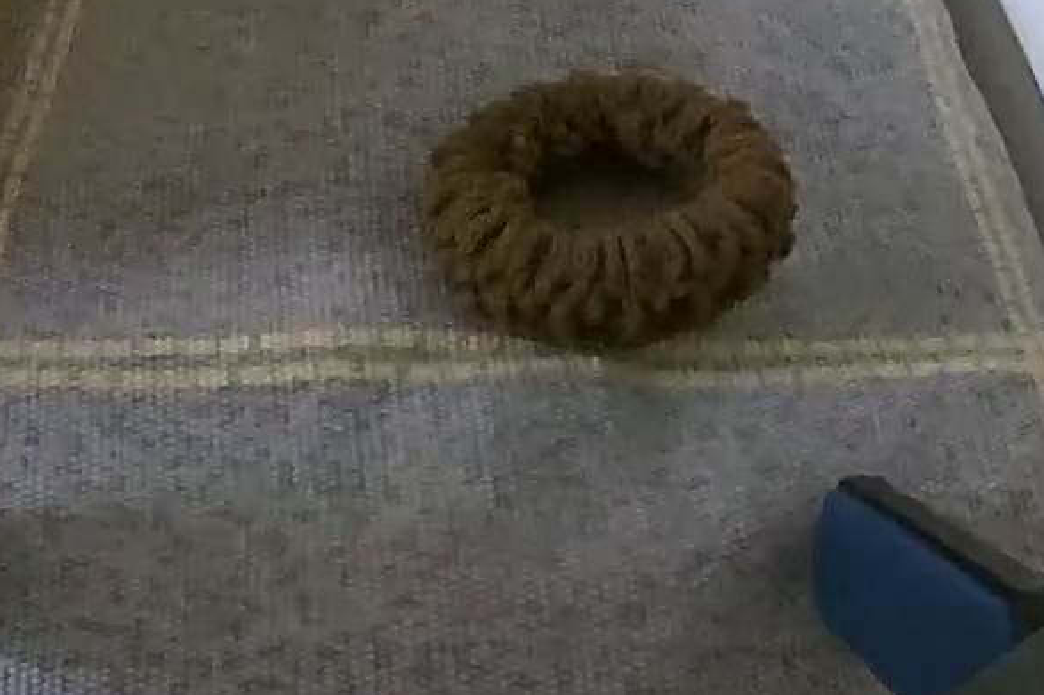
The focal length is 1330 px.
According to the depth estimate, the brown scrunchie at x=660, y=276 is 158 mm from the camera.
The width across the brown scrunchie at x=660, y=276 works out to 46 mm.
